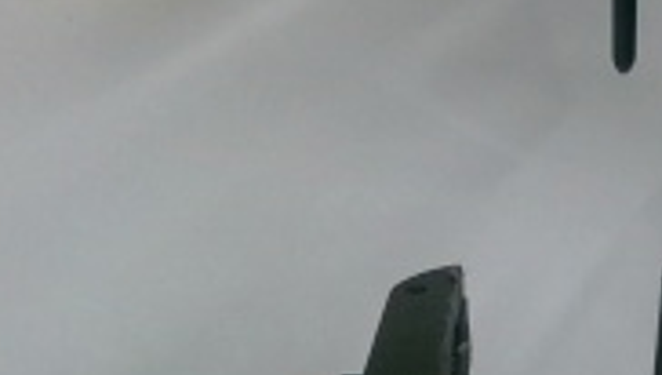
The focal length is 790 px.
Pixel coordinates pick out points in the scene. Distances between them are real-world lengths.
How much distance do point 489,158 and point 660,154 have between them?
0.057 metres

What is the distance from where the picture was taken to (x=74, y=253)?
217mm

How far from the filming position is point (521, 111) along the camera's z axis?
0.834 ft

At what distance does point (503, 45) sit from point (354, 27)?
2.01 inches

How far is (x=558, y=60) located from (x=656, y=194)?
0.208 ft

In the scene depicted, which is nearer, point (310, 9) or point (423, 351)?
point (423, 351)

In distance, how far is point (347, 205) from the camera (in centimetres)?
22.8

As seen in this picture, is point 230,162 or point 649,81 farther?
point 649,81

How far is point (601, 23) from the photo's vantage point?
0.285 m

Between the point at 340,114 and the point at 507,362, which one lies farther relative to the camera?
the point at 340,114

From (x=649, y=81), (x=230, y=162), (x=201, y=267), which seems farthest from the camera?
(x=649, y=81)

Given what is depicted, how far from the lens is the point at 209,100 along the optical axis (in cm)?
25.3

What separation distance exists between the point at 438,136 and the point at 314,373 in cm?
8.8

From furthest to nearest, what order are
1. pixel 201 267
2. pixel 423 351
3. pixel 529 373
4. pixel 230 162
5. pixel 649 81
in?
pixel 649 81 > pixel 230 162 > pixel 201 267 > pixel 529 373 > pixel 423 351

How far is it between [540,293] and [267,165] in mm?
86

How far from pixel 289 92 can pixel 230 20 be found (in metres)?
0.037

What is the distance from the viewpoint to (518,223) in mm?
225

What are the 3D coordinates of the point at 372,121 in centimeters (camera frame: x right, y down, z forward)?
(1.4, -2.0, 24.9)

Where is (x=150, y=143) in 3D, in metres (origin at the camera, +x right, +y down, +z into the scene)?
(-0.049, -0.012, 0.242)

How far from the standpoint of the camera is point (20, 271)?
21.4cm

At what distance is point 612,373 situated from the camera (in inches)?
7.62

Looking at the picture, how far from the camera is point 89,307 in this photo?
0.678ft

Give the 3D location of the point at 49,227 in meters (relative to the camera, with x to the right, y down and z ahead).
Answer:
(-0.071, 0.011, 0.222)
